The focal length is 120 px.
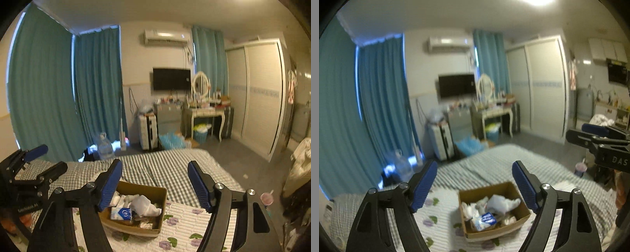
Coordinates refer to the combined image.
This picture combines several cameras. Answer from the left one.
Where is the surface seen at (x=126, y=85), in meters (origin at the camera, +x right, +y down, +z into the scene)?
(-0.516, -0.810, 2.046)

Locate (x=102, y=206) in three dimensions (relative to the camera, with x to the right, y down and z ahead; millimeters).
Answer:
(-36, 52, 64)

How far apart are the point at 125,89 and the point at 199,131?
157.4 centimetres

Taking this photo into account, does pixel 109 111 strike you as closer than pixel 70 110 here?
No

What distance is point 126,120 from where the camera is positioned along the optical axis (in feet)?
7.391

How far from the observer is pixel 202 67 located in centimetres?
209.1

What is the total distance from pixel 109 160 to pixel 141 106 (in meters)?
1.460

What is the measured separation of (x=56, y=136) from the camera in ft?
3.869

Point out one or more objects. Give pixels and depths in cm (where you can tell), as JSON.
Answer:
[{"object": "floral quilt", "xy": [185, 223], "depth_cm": 35.6}, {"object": "dressing table", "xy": [206, 114], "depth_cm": 200.3}, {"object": "sliding wardrobe", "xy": [258, 100]}, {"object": "grey checked sheet", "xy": [165, 170], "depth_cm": 64.8}, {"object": "pink cup", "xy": [267, 198]}, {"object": "suitcase", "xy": [148, 132], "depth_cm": 195.9}]

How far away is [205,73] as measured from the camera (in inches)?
83.91

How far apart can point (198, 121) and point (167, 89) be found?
2.817 ft

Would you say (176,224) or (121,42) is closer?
(176,224)

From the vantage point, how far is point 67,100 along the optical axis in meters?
1.547

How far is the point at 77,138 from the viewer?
5.917 ft

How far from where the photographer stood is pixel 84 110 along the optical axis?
2.012 m

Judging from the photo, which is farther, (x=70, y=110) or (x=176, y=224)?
(x=70, y=110)

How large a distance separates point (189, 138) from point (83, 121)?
206.7 centimetres

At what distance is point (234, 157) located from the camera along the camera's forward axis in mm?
1646
